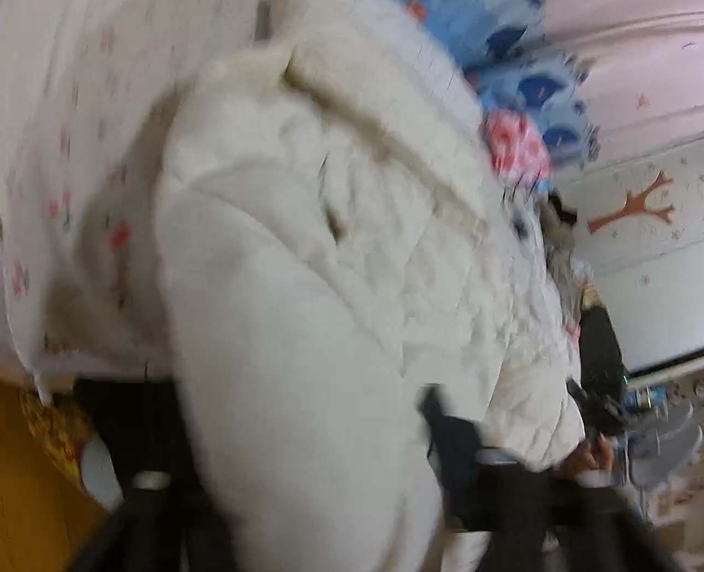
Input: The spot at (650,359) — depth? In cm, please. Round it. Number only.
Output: 123
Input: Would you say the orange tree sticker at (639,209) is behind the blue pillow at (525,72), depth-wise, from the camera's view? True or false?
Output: true
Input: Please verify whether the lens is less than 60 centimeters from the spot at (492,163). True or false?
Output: false
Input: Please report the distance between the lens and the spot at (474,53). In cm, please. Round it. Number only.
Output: 104
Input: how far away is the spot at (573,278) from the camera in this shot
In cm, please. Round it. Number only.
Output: 130
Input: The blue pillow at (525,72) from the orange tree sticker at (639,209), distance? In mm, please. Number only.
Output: 1171
